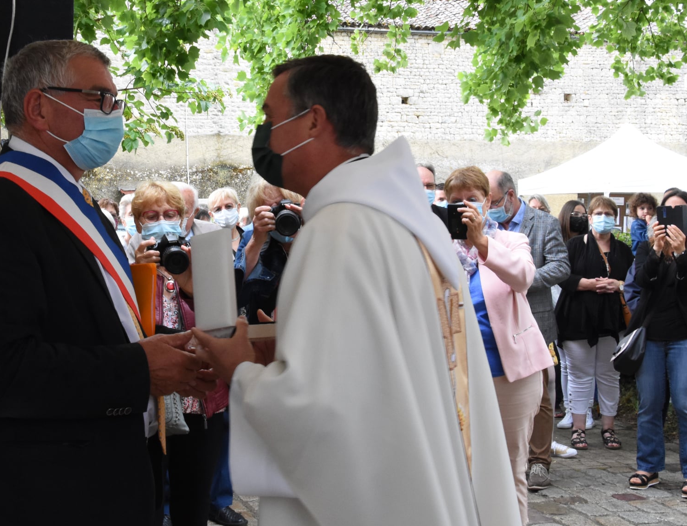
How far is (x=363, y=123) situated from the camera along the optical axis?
220 centimetres

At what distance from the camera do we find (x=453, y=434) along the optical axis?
6.63 ft

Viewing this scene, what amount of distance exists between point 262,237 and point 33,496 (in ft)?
7.80

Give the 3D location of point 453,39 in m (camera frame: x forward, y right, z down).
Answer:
(10.42, 1.33, -2.71)

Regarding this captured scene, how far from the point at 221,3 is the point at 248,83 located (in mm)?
4332

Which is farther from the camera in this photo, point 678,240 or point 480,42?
point 480,42

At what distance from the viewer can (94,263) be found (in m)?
2.20

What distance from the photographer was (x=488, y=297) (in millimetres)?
4823

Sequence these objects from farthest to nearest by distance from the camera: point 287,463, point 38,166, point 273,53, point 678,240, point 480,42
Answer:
point 273,53, point 480,42, point 678,240, point 38,166, point 287,463

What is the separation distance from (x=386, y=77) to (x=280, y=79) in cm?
2491

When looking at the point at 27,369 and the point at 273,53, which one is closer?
the point at 27,369

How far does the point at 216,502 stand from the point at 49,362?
3661 mm

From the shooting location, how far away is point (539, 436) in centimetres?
638

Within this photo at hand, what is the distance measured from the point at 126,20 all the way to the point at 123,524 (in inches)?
266

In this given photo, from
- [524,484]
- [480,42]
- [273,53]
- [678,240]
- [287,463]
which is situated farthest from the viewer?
[273,53]

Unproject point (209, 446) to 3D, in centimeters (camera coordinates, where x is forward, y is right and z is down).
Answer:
(371, -58, 79)

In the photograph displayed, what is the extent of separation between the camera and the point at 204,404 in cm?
374

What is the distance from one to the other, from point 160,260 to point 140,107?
738 cm

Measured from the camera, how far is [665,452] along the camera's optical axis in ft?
23.2

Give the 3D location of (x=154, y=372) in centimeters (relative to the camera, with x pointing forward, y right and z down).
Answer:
(218, -48, 28)

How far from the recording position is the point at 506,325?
475cm

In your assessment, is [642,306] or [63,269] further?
[642,306]

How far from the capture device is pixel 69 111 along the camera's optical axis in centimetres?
235
